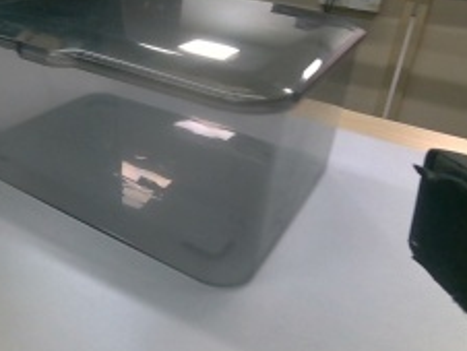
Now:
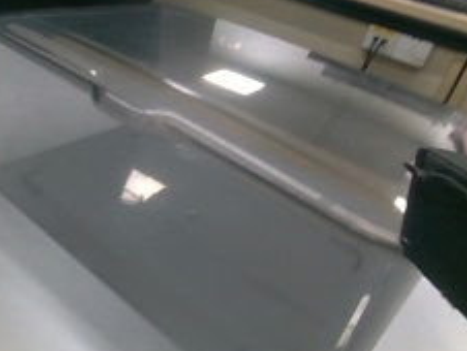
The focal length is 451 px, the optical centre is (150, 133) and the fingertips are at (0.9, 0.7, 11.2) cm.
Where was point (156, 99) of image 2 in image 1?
[71, 43]
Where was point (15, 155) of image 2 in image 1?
out of view
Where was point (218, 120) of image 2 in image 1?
[124, 50]
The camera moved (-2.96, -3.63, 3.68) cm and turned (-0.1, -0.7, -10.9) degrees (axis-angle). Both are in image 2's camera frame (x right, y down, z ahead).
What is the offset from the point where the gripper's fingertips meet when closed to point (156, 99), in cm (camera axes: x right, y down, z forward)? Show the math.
Same point in image 1: (71, 43)
Lens distortion: small
With the camera's turn undone = (71, 43) rotated by (0.1, 0.7, 10.9) degrees = (95, 30)
Disparity in y = 30 - 99 = -69 px
Pixels from centre = 30 - 133 = -103 px
Depth = (focal length * move down - pixels from centre * move ahead) / disparity = (451 * (-3.63) - (-103) * 3.68) / (-69) = (-1637.13 - (-379.04)) / (-69) = -1258.09 / (-69) = 18.2 cm
Right of the camera = (x - centre x) * depth / focal length = (156 - 150) * 18.2 / 451 = 0.2 cm
Down from the camera = (y - centre y) * depth / focal length = (99 - 133) * 18.2 / 451 = -1.4 cm
Offset = (right, down, depth) - fingertips = (0.2, -1.4, 18.2) - (0.9, 0.7, 11.2) = (-0.7, -2.1, 7.0) cm
Between the fingers? no
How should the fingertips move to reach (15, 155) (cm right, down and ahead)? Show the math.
Same point in image 1: out of view, so can't triangulate
Depth ≈ 24.8 cm
Right of the camera = (x - centre x) * depth / focal length = (15 - 150) * 24.8 / 451 = -7.4 cm
Down from the camera = (y - centre y) * depth / focal length = (155 - 133) * 24.8 / 451 = 1.2 cm
Offset = (right, down, depth) - fingertips = (-7.4, 1.2, 24.8) - (0.9, 0.7, 11.2) = (-8.3, 0.5, 13.6) cm
Between the fingers? no
